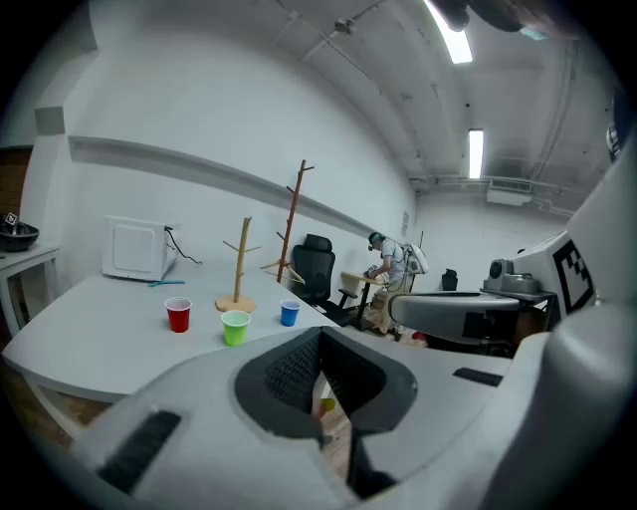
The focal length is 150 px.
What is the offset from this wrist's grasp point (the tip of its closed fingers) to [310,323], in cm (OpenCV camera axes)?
(-3.8, 21.3, 42.7)

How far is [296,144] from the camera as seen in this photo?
4.063ft

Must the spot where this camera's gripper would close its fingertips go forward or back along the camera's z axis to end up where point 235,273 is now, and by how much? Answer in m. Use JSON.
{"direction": "forward", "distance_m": 0.822}

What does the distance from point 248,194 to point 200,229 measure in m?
0.494

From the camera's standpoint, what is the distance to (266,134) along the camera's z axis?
104.5cm

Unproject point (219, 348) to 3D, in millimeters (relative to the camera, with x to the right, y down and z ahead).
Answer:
(-244, 236, 295)

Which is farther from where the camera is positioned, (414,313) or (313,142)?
(313,142)

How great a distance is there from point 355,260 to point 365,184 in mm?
1170

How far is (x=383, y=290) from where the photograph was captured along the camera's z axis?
3079 mm

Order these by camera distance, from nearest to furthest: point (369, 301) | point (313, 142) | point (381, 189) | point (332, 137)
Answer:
point (313, 142) → point (332, 137) → point (381, 189) → point (369, 301)

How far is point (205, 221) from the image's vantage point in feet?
3.298

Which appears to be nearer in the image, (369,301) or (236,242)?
(236,242)

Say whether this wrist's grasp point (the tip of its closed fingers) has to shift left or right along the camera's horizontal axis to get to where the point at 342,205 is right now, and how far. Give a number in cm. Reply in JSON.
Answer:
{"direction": "right", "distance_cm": 29.7}

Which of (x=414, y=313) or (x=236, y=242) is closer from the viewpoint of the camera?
(x=414, y=313)

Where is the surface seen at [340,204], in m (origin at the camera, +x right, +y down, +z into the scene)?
(0.277, -0.585, 1.752)

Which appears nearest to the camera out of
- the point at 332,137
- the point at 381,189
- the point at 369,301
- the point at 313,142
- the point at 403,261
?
the point at 313,142

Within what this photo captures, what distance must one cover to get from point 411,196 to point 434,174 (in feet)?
2.815

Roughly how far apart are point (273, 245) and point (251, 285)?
0.696 m

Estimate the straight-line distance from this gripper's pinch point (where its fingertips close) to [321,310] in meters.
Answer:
1.397

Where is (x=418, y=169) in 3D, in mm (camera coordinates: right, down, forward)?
(2205, -1827, 2679)

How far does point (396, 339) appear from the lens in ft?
5.855

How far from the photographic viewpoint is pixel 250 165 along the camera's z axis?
103.1 centimetres

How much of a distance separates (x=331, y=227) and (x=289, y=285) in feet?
2.934

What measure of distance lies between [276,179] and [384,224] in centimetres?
206.9

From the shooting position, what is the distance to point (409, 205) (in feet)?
10.858

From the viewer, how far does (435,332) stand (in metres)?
0.090

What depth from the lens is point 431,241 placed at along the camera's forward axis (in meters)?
3.284
